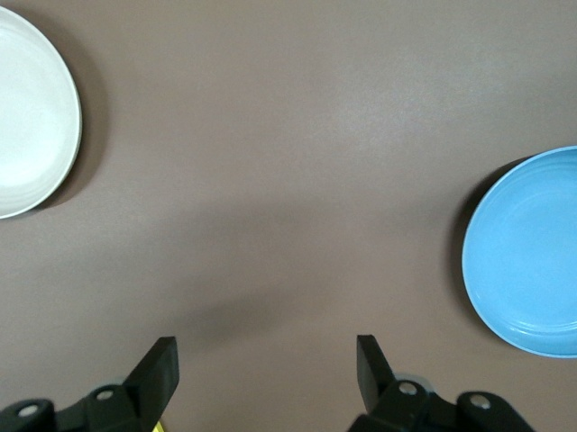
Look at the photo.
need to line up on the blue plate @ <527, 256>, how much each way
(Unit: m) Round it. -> 0.24 m to the right and 0.00 m up
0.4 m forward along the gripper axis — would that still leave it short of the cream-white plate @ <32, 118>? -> no
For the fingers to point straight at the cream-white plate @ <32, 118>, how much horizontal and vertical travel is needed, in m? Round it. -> 0.24 m to the left and 0.14 m up
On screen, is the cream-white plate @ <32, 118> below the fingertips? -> no
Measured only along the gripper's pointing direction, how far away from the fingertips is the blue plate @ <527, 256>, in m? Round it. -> around 0.17 m
